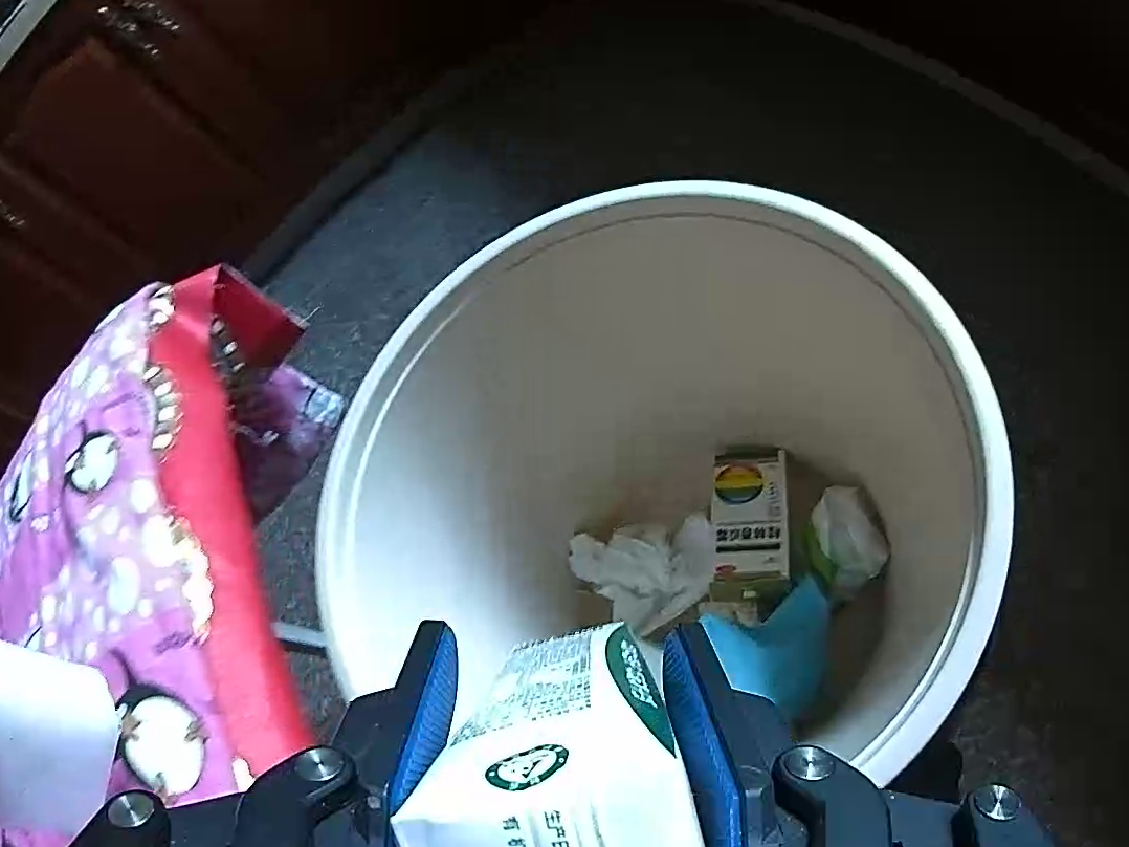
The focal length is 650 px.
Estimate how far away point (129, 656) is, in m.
0.189
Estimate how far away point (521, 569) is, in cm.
40.7
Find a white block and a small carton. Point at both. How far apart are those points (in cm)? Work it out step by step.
White block: at (48, 720), depth ~ 11.7 cm
Small carton: at (752, 478), depth ~ 42.1 cm
Gap in the image plane ~ 26.8 cm
Depth gap = 42.1 - 11.7 = 30.4 cm
Straight-line distance = sqrt(gap in the image plane**2 + depth gap**2) = sqrt(26.8**2 + 30.4**2) = 40.5 cm
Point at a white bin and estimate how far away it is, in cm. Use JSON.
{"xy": [578, 370], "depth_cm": 35.2}
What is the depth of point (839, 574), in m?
0.362
